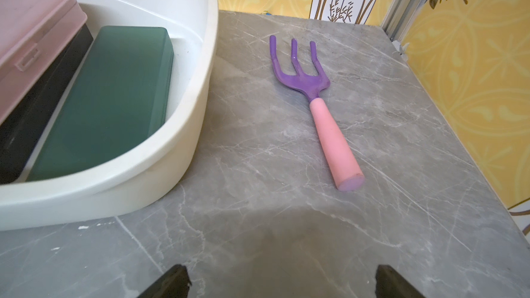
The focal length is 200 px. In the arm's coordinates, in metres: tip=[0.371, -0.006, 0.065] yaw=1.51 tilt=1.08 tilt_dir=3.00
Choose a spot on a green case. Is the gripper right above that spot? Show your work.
Green case: at (109, 104)
Going straight down, the gripper lands at: (265, 288)
Offset right in the image ≈ -0.141 m
Offset up in the image ≈ 0.121 m
Image right, in the arm's axes = (cos(yaw), sin(yaw)) = (cos(1.51), sin(1.51)) = (0.061, 0.998)
Image up, in the arm's axes = (-sin(yaw), cos(yaw)) = (-0.998, 0.061)
Move = offset right × image right + offset up × image up = -0.141 × (0.061, 0.998) + 0.121 × (-0.998, 0.061) = (-0.129, -0.133) m
Goal = tip + move = (0.371, -0.006) + (-0.129, -0.133) = (0.242, -0.139) m
Length of the move = √((-0.129)² + (-0.133)²) = 0.185 m
Lined up (within 0.02 m)? 0.185 ≥ 0.02, so no
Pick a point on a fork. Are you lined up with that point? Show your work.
Fork: at (314, 104)
Going straight down, the gripper lands at: (265, 288)
Offset right in the image ≈ 0.048 m
Offset up in the image ≈ 0.168 m
Image right, in the arm's axes = (cos(yaw), sin(yaw)) = (cos(1.51), sin(1.51)) = (0.061, 0.998)
Image up, in the arm's axes = (-sin(yaw), cos(yaw)) = (-0.998, 0.061)
Move = offset right × image right + offset up × image up = 0.048 × (0.061, 0.998) + 0.168 × (-0.998, 0.061) = (-0.165, 0.058) m
Goal = tip + move = (0.371, -0.006) + (-0.165, 0.058) = (0.206, 0.052) m
Length of the move = √((-0.165)² + 0.058²) = 0.175 m
Lined up (within 0.02 m)? 0.175 ≥ 0.02, so no
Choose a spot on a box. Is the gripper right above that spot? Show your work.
Box: at (197, 104)
Going straight down, the gripper lands at: (265, 288)
Offset right in the image ≈ -0.052 m
Offset up in the image ≈ 0.083 m
Image right, in the arm's axes = (cos(yaw), sin(yaw)) = (cos(1.51), sin(1.51)) = (0.061, 0.998)
Image up, in the arm's axes = (-sin(yaw), cos(yaw)) = (-0.998, 0.061)
Move = offset right × image right + offset up × image up = -0.052 × (0.061, 0.998) + 0.083 × (-0.998, 0.061) = (-0.086, -0.047) m
Goal = tip + move = (0.371, -0.006) + (-0.086, -0.047) = (0.285, -0.053) m
Length of the move = √((-0.086)² + (-0.047)²) = 0.098 m
Lined up (within 0.02 m)? 0.098 ≥ 0.02, so no
